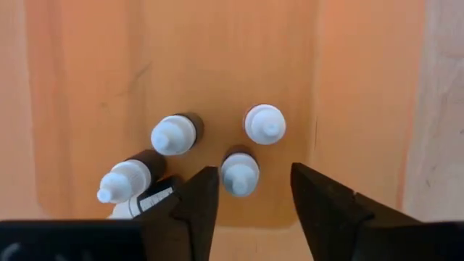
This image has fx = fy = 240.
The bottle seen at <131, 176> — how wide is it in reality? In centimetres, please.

around 1.7 cm

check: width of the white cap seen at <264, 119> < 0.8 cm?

no

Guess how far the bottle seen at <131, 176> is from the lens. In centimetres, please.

around 10.5 cm

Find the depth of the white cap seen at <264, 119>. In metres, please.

around 0.100 m

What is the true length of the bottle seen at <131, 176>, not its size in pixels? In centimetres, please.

around 3.9 cm

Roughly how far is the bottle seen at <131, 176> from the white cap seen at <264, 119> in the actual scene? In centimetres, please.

around 6.4 cm

